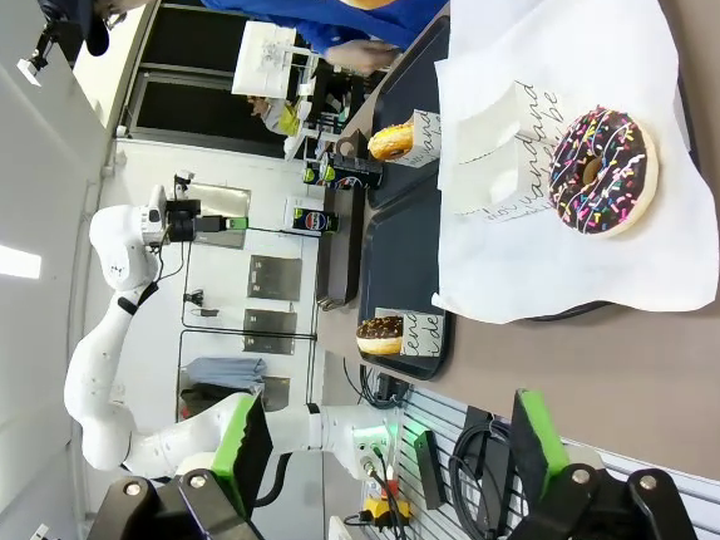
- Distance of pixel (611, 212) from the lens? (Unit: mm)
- ~270 millimeters.
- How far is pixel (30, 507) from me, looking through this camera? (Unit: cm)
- ~235.2 centimeters.
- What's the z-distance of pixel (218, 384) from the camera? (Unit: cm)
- ~385.6 centimeters.
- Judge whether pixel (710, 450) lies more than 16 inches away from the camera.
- No.
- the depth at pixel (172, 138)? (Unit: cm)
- ~396.7 centimeters.
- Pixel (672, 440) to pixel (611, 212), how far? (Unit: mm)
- ~159 millimeters.
